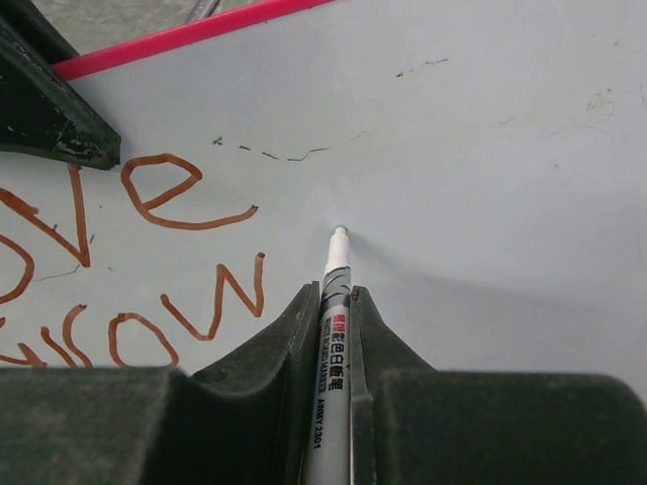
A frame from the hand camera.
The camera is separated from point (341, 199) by 7.1 inches.
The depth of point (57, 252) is 7.2 inches.
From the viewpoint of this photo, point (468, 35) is 5.9 inches away.
